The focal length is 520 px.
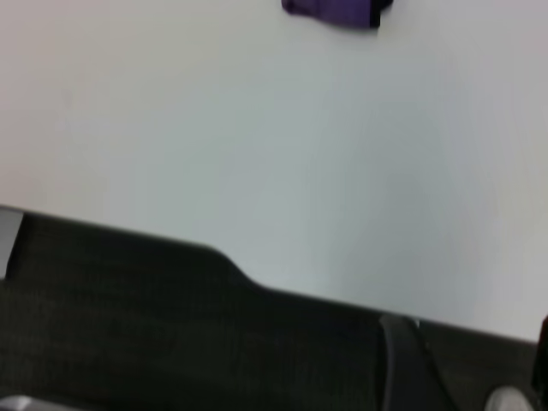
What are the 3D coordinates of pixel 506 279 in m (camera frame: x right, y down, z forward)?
(0.202, 0.059, 0.448)

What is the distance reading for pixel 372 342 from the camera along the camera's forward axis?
133.8cm

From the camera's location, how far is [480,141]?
48.2cm

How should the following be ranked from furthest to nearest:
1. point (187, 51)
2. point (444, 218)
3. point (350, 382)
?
point (350, 382) > point (187, 51) > point (444, 218)

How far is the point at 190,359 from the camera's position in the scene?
53.15 inches

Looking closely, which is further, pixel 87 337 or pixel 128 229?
pixel 87 337

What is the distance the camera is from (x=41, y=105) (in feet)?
1.650

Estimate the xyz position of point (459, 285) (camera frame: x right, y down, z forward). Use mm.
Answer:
(162, 65, 448)

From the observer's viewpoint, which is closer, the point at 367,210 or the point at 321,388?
the point at 367,210

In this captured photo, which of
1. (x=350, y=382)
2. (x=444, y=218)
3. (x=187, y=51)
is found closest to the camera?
(x=444, y=218)

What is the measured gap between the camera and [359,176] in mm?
476

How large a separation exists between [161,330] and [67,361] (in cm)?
25.2

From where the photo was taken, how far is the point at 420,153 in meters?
0.480

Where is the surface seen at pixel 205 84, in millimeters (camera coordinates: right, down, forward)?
(-62, -121, 504)

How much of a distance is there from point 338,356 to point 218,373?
310mm

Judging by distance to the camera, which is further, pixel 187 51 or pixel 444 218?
pixel 187 51

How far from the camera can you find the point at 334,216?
0.467 m

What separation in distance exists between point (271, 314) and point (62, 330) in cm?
54.8

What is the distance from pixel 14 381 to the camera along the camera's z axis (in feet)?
4.446

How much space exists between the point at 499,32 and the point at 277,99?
0.225m

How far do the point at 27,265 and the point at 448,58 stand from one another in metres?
1.270

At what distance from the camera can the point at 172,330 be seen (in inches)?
53.91

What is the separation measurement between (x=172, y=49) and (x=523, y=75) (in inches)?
13.27
